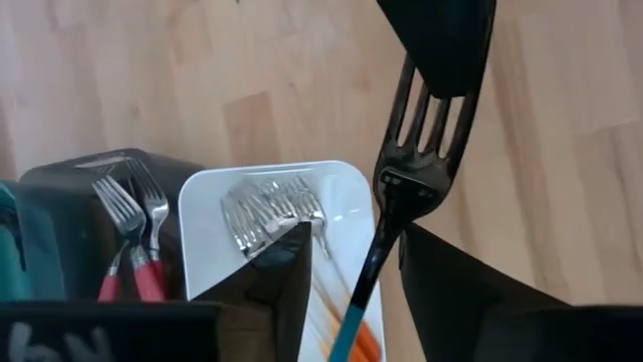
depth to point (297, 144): 11.6 inches
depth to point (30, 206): 11.0 inches
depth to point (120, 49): 13.2 inches
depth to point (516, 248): 10.0 inches
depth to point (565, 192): 9.6 inches
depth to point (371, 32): 10.8 inches
